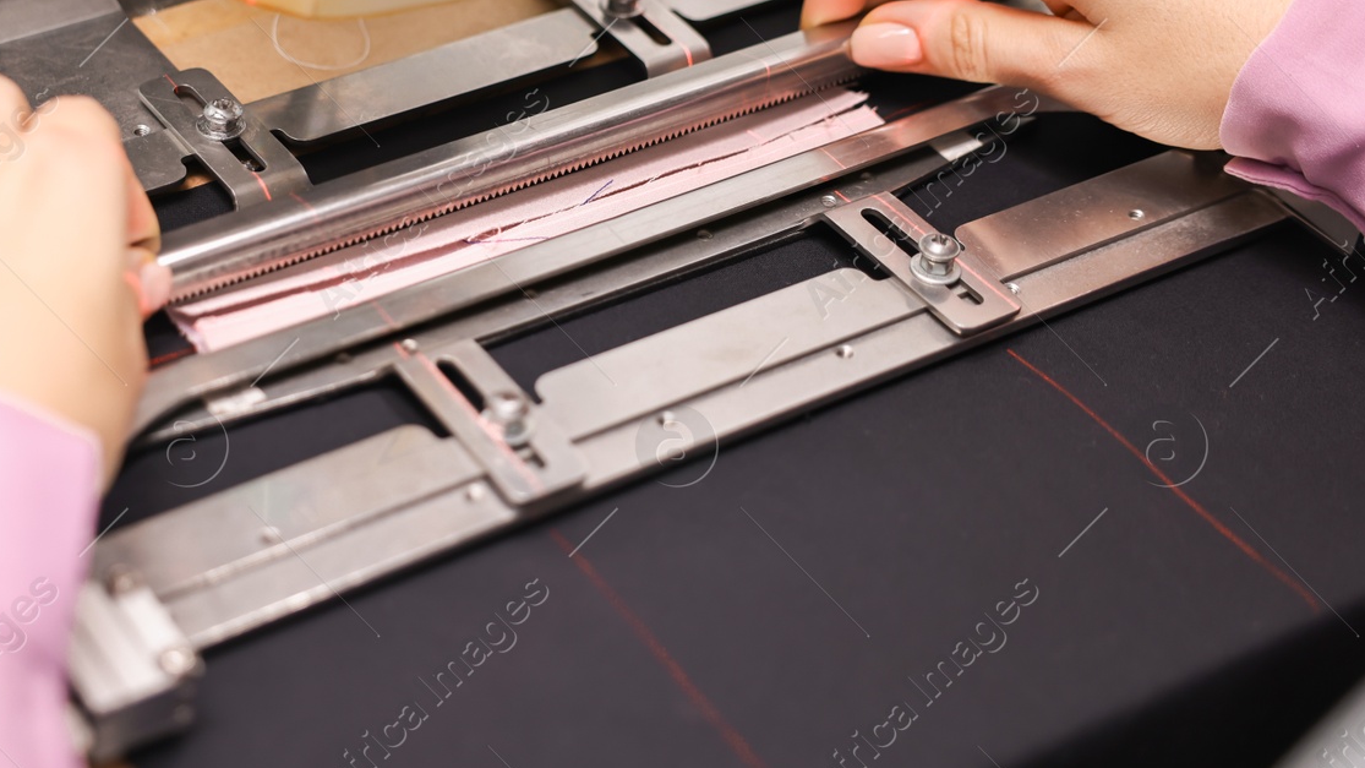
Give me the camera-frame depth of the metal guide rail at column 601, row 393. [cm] Approximately 71.1 cm.
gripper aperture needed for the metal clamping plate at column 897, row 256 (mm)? 18 mm
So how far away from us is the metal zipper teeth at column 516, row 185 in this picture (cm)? Maybe 77.1 cm.
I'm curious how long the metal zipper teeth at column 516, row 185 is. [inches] It's 7.8 in long.
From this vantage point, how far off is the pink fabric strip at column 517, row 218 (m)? 0.765 m.
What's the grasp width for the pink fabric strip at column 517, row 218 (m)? I'd say 0.014 m.
